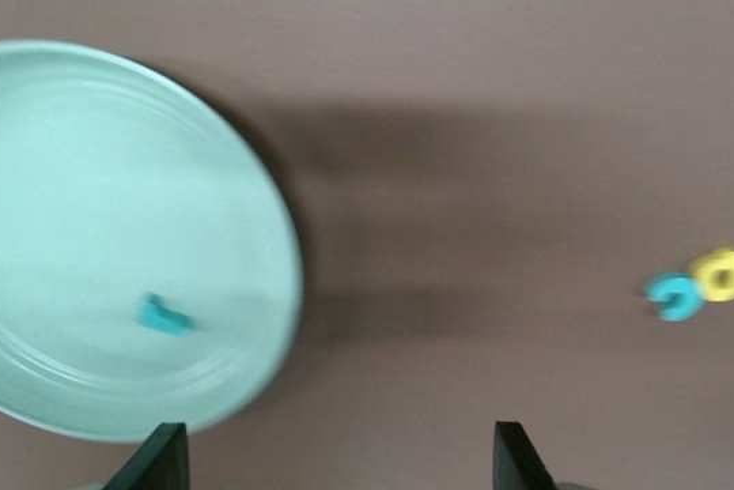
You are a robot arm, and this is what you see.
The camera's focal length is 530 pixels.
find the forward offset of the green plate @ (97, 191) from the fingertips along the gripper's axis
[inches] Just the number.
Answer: 4
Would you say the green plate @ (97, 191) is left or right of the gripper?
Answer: left
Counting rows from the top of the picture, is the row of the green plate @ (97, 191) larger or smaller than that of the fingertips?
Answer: smaller
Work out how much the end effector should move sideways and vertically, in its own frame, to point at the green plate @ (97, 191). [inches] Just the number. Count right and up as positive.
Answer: [-5, 3]
